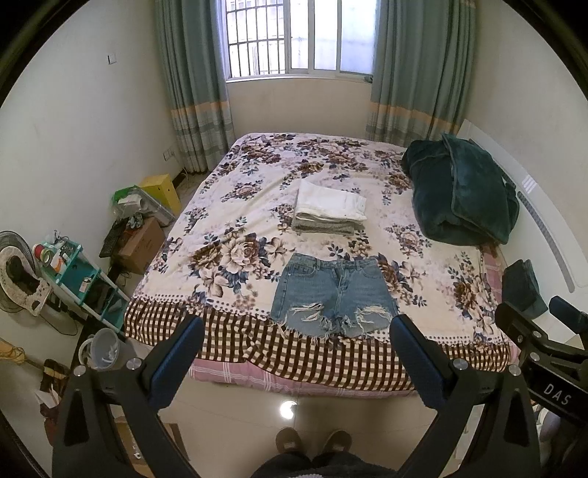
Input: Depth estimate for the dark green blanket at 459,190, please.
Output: Around 843 mm.
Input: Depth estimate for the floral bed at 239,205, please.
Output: Around 1141 mm.
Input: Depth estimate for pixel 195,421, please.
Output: Around 824 mm.
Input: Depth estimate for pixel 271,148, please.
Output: Around 1580 mm.
